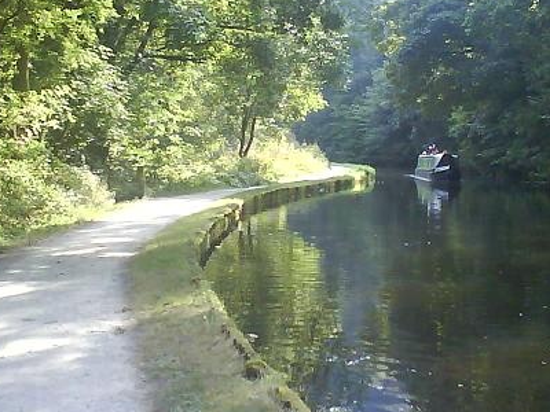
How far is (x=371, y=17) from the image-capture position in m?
32.1

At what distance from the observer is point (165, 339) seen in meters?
7.45

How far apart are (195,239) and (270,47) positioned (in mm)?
9027

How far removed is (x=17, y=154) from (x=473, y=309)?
8098mm

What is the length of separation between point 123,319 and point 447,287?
232 inches

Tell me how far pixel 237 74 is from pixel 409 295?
15.0 meters

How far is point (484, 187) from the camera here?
40.5 m

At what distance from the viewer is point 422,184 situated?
1656 inches

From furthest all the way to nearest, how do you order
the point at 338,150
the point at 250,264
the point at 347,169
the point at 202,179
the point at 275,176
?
the point at 338,150
the point at 347,169
the point at 275,176
the point at 202,179
the point at 250,264

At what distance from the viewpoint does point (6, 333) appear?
7.68 m

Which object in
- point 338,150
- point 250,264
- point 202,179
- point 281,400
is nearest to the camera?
point 281,400

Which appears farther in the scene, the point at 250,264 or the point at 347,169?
the point at 347,169

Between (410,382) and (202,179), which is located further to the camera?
(202,179)

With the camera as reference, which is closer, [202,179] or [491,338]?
[491,338]

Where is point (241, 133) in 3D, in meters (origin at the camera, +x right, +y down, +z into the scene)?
(-1.42, -3.07, 36.08)

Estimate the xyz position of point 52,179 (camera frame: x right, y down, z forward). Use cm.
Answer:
(-430, -54, 1686)

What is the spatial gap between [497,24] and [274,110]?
10069 mm

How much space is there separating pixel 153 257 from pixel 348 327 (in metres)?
3.21

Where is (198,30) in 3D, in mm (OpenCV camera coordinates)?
(-1687, -3878, 18688)

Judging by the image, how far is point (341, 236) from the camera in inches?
749

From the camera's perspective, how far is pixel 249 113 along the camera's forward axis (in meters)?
34.5

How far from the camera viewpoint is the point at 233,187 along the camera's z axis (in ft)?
94.9

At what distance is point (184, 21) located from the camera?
59.9 ft
